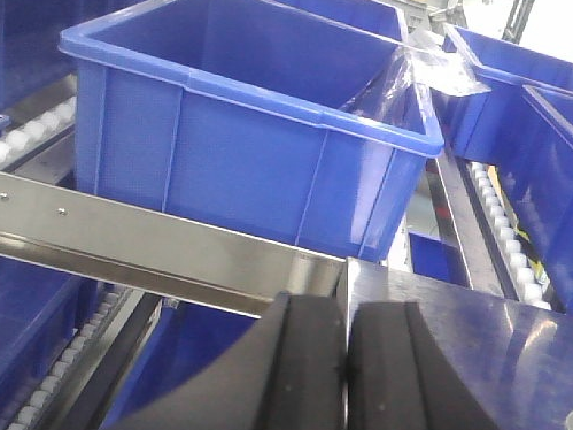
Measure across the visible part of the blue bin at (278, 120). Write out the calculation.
Physical span ≈ 32.7 cm
Endpoints: (79, 70), (426, 158)
Span in the image = sqrt((426 - 79)^2 + (158 - 70)^2) = 358 px
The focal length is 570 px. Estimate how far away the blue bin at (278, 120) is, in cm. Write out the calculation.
Distance from the camera = focal length * physical span / span in the image = 570 * 32.7 / 358 = 52.1 cm
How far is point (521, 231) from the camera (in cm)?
78.0
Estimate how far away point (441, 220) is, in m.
0.798
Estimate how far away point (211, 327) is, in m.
1.129
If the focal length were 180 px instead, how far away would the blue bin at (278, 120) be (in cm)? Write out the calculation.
Distance from the camera = focal length * physical span / span in the image = 180 * 32.7 / 358 = 16.4 cm
